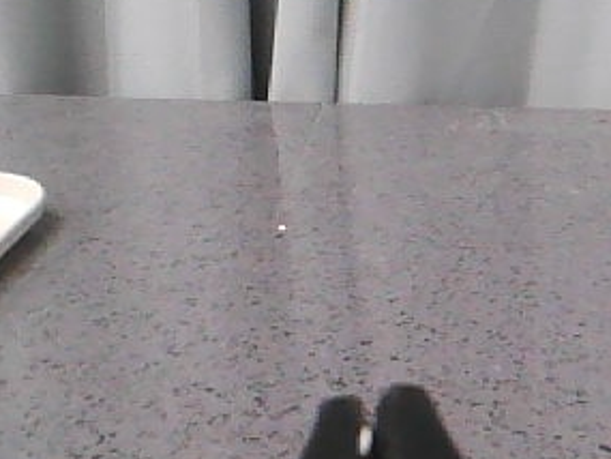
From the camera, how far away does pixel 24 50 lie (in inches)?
26.43

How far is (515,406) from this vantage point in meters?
0.324

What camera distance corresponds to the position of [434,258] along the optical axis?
42.9 cm

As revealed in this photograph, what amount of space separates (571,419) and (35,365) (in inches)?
6.75

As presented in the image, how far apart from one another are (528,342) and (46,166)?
0.928 ft

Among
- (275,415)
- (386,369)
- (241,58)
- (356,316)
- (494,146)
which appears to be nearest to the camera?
(275,415)

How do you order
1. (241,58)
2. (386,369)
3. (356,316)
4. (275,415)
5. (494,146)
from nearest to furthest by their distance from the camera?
(275,415), (386,369), (356,316), (494,146), (241,58)

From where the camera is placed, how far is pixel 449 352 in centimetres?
35.5

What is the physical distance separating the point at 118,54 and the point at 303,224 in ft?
0.866

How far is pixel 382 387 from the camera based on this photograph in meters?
0.335

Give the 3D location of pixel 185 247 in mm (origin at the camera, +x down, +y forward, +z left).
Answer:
(7, 441, 49)

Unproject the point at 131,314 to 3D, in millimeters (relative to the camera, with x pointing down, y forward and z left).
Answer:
(30, 385, 62)

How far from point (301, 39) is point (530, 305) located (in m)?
0.299

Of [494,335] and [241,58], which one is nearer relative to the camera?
[494,335]

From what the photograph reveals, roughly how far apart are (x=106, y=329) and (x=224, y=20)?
31.1 centimetres

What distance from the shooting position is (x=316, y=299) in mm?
395

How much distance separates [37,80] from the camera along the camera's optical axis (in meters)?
0.684

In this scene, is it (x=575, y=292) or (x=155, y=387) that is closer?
(x=155, y=387)

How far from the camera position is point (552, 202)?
1.597 feet

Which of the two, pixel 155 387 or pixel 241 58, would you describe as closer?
pixel 155 387

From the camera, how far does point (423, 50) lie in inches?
25.19

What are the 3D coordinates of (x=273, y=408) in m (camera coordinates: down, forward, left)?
(0.054, 0.326, 0.010)

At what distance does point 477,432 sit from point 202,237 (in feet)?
0.589
